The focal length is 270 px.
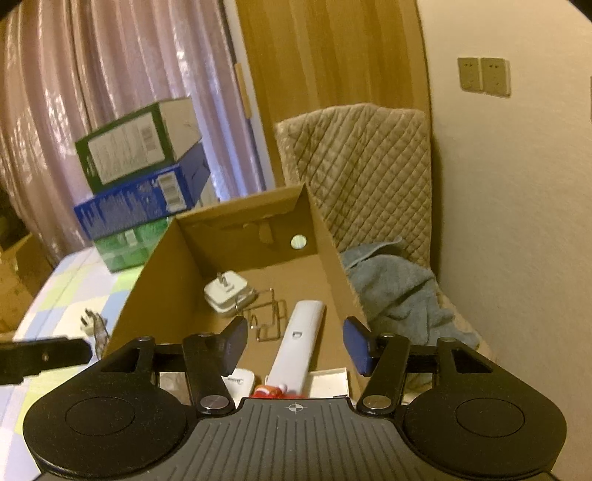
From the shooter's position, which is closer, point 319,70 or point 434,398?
point 434,398

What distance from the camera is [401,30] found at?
0.53 meters

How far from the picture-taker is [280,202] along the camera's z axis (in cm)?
40.3

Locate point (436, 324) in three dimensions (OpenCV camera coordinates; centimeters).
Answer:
(36.0, 17.5, 62.6)

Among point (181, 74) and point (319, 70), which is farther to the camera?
point (181, 74)

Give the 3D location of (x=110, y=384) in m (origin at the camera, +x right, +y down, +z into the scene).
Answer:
(-0.048, 0.033, 0.054)

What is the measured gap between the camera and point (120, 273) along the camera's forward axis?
55.0 centimetres

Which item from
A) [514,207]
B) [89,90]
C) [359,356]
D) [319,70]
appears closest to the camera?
[359,356]

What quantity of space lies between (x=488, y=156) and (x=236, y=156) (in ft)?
4.21

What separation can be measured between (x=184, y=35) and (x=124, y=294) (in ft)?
4.32

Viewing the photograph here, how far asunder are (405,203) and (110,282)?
787 millimetres

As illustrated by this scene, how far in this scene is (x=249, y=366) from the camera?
12.32 inches

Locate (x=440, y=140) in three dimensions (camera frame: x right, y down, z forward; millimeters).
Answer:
(435, -346, 695)

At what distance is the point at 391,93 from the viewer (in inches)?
25.12

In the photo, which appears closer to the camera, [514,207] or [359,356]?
[359,356]

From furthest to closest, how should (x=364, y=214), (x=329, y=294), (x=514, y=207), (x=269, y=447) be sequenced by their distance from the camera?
(x=364, y=214) → (x=514, y=207) → (x=329, y=294) → (x=269, y=447)

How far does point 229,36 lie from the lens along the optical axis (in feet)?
3.41

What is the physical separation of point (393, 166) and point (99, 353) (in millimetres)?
762

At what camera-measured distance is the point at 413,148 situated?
2.161 feet

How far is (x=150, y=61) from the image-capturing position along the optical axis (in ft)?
3.41

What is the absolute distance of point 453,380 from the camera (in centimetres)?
6.0

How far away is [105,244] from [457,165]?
3.030 ft

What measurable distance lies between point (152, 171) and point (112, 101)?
1.17 metres
